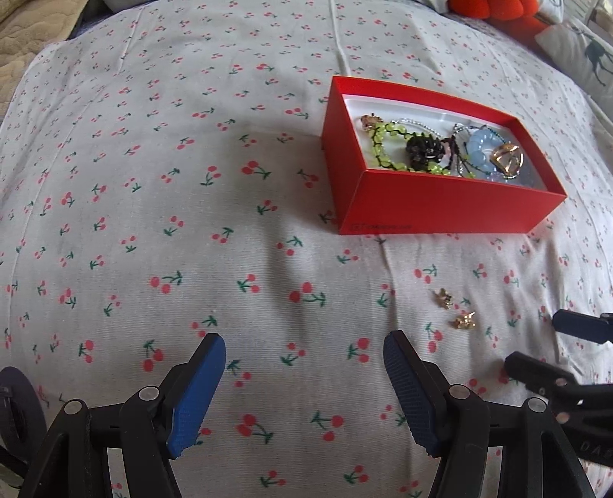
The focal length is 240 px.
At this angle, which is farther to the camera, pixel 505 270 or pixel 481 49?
pixel 481 49

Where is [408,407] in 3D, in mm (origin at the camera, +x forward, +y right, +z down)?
(80, 34, 49)

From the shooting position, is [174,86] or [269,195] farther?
[174,86]

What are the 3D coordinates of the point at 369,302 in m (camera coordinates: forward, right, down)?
(0.154, 0.035, 0.025)

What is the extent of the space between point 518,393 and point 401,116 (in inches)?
8.28

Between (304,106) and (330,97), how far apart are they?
5.4 cm

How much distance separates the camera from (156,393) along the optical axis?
7.0cm

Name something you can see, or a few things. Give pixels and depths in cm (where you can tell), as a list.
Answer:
- cherry-print cloth [191, 191]: 17.1 cm
- red open box [440, 208]: 15.5 cm
- pale blue bracelet [480, 147]

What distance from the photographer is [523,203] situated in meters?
0.15

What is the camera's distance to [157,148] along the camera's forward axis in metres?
0.19

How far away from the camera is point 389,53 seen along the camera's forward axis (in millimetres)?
287

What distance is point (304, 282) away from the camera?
0.506ft

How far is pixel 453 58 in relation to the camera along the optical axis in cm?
30.4

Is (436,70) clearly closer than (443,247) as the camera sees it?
No

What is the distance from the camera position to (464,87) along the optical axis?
272mm

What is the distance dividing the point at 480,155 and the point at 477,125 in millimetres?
48

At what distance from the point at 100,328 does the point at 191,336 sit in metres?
0.06

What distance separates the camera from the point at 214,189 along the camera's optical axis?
0.17m
